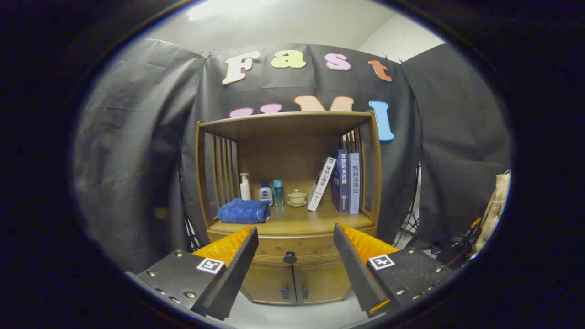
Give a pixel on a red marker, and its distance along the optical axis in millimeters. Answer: I don't see the red marker anywhere in the frame.
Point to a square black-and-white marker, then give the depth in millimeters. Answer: (210, 264), 59 millimetres
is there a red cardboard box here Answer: Nope.
